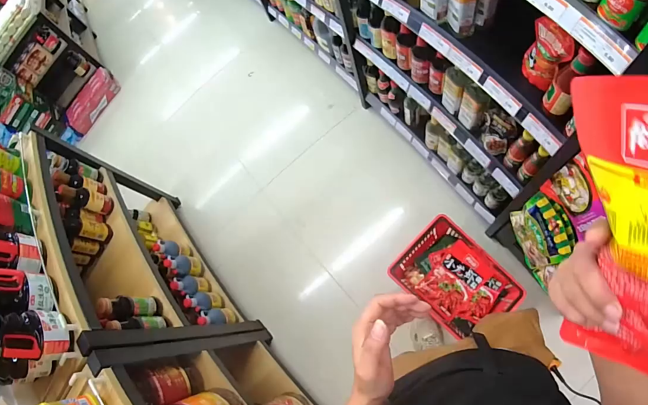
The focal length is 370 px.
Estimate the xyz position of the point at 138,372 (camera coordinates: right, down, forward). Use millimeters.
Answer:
(-438, 348, 678)

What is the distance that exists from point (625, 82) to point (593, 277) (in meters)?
0.15

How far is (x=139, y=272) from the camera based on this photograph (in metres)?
0.99

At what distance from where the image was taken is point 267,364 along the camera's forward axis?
1248mm

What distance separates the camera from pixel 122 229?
104.5 centimetres

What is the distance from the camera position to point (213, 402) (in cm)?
74.4

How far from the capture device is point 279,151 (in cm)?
165.0

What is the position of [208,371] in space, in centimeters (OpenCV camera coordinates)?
(-33.9, 44.3, 89.2)

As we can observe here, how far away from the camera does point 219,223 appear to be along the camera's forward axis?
1608 millimetres

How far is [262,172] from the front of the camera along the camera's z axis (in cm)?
162.3

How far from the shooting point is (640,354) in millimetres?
190

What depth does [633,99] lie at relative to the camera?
0.483 feet

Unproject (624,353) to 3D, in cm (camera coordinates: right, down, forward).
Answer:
(24.8, 12.3, 20.9)
